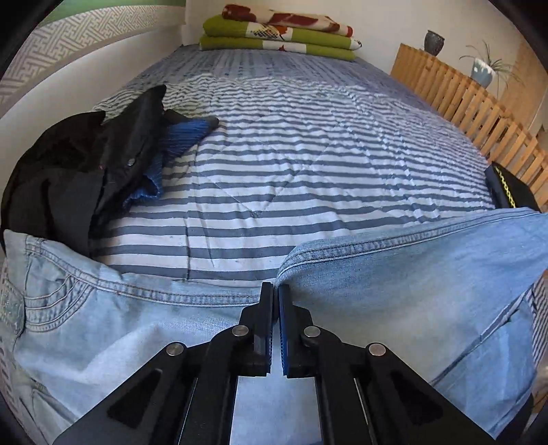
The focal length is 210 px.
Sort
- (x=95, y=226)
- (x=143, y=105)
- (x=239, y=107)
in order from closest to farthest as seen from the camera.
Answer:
1. (x=95, y=226)
2. (x=143, y=105)
3. (x=239, y=107)

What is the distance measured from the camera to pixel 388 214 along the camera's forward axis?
24.6 cm

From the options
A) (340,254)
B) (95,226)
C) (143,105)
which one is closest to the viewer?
(340,254)

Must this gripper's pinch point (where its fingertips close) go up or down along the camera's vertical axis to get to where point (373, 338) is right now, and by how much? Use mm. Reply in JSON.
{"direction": "down", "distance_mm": 49}

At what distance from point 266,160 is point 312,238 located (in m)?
0.127

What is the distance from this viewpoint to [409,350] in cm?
13.6

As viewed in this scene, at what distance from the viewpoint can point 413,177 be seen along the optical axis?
0.976 feet

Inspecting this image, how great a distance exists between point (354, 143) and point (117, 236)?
371 millimetres

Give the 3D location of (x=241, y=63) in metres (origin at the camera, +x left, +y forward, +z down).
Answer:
(0.127, 0.599, -0.628)

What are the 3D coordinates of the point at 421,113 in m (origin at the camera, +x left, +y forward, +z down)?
(-0.510, 0.528, -0.421)

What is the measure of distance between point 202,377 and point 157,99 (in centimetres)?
33.5

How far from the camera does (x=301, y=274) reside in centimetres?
12.6

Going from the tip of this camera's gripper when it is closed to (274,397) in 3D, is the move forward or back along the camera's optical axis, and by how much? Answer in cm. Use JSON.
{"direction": "back", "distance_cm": 2.3}

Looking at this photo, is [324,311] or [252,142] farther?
[252,142]

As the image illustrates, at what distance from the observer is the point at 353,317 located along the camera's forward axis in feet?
0.488

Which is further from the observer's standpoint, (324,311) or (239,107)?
(239,107)

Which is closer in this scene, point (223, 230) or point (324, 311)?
point (324, 311)

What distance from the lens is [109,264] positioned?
6.94 inches

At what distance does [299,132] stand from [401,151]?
203 mm

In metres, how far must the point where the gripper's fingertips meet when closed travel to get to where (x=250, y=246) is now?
0.083

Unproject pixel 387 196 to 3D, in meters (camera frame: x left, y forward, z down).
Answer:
(-0.154, 0.263, -0.051)

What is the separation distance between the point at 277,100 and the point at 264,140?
0.162 metres

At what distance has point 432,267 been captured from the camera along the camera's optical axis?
0.166 m

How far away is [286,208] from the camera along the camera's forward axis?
0.769 feet

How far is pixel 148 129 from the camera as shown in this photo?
0.204 m

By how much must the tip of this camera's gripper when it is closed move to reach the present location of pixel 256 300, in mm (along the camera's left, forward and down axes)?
(14, 17, 13)

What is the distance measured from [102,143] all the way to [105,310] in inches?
9.06
